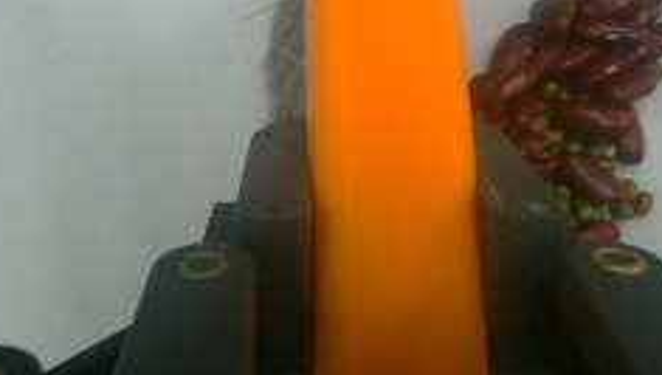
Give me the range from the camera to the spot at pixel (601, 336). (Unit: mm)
The depth is 61 mm.
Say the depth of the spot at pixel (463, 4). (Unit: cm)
It's 15.8 cm away.
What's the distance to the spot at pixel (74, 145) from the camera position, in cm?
Maybe 15.9 cm.
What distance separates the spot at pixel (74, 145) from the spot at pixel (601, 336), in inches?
Roughly 5.5 in in a straight line.
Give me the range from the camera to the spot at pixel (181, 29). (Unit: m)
Close to 0.165 m.
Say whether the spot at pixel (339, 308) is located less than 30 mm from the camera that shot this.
No.
